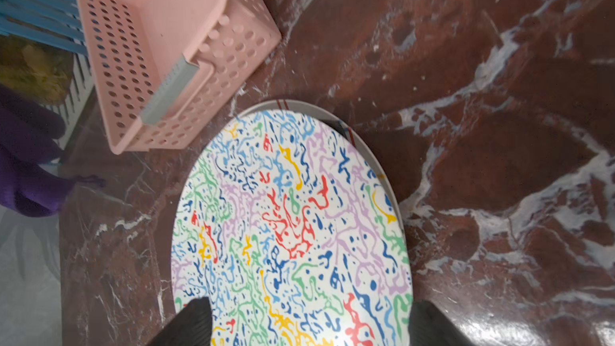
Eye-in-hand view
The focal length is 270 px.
1. If the gripper were to line up with the purple cloth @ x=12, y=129, would it shift left or right?
1) left
2) right
1
2. How far in front of the tool tip does the squiggle-patterned round plate @ x=290, y=241 sit along the gripper's axis, ignoring sideways offset?
1) 2.1 inches
2) 4.3 inches
3) 8.8 inches
2
3. 16 inches forward along the gripper axis — would that still leave it short of the purple cloth?
1) No
2) Yes
1
